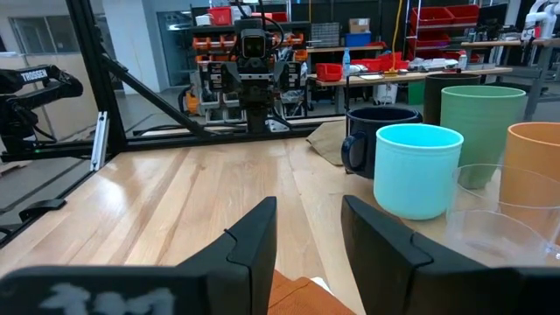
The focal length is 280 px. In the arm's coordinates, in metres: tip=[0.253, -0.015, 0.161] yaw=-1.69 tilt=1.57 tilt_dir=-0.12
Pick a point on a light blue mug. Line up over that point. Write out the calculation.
Light blue mug: pixel (421, 195)
Where the gripper would land: below the image
Error right in the image ≈ 0.128 m
Error up in the image ≈ 0.162 m
Image right, in the arm's axes = (cos(yaw), sin(yaw)) = (cos(-1.69), sin(-1.69)) = (-0.119, -0.993)
Image up, in the arm's axes = (-sin(yaw), cos(yaw)) = (0.993, -0.119)
Move = error right × image right + error up × image up = 0.128 × (-0.119, -0.993) + 0.162 × (0.993, -0.119) = (0.146, -0.146) m
Goal = tip + move = (0.253, -0.015) + (0.146, -0.146) = (0.399, -0.161) m
Distance to move = √(0.146² + (-0.146)²) = 0.206 m
Already lined up (within 0.02 m)? 0.206 ≥ 0.02, so no
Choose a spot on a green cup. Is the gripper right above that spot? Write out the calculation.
Green cup: pixel (481, 108)
Where the gripper would land: below the image
Error right in the image ≈ 0.217 m
Error up in the image ≈ 0.225 m
Image right, in the arm's axes = (cos(yaw), sin(yaw)) = (cos(-1.69), sin(-1.69)) = (-0.119, -0.993)
Image up, in the arm's axes = (-sin(yaw), cos(yaw)) = (0.993, -0.119)
Move = error right × image right + error up × image up = 0.217 × (-0.119, -0.993) + 0.225 × (0.993, -0.119) = (0.198, -0.242) m
Goal = tip + move = (0.253, -0.015) + (0.198, -0.242) = (0.451, -0.257) m
Distance to move = √(0.198² + (-0.242)²) = 0.313 m
Lined up (within 0.02 m)? 0.313 ≥ 0.02, so no
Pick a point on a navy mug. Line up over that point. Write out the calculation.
Navy mug: pixel (359, 148)
Where the gripper would land: below the image
Error right in the image ≈ 0.093 m
Error up in the image ≈ 0.283 m
Image right, in the arm's axes = (cos(yaw), sin(yaw)) = (cos(-1.69), sin(-1.69)) = (-0.119, -0.993)
Image up, in the arm's axes = (-sin(yaw), cos(yaw)) = (0.993, -0.119)
Move = error right × image right + error up × image up = 0.093 × (-0.119, -0.993) + 0.283 × (0.993, -0.119) = (0.270, -0.126) m
Goal = tip + move = (0.253, -0.015) + (0.270, -0.126) = (0.523, -0.141) m
Distance to move = √(0.270² + (-0.126)²) = 0.298 m
Already lined up (within 0.02 m)? 0.298 ≥ 0.02, so no
